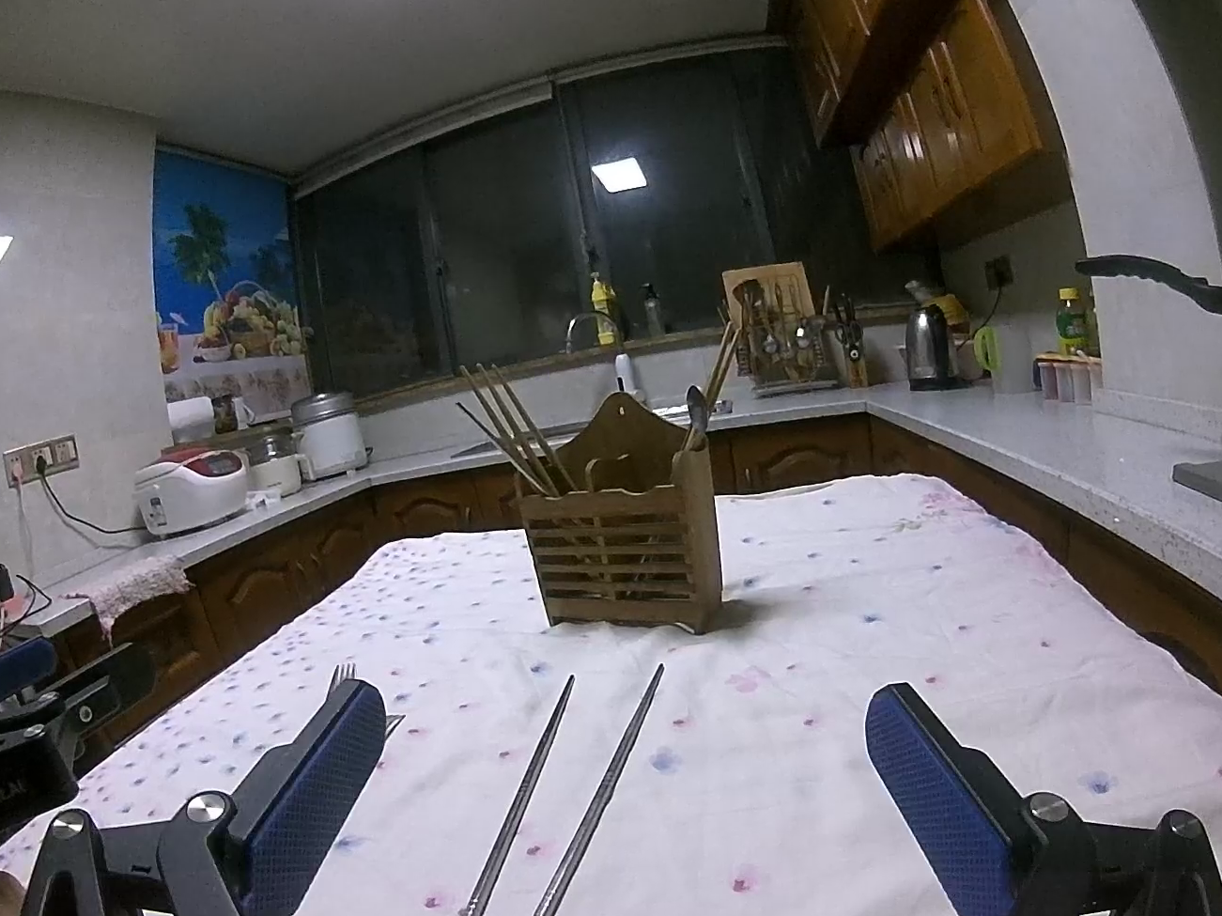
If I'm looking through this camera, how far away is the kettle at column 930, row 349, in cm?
about 131.1 cm
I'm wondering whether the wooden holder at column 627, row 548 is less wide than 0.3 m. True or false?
true
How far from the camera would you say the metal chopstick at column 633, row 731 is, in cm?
about 32.5 cm
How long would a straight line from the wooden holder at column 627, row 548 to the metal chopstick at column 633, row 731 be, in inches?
about 6.4 in
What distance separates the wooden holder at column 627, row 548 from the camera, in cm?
about 45.1 cm
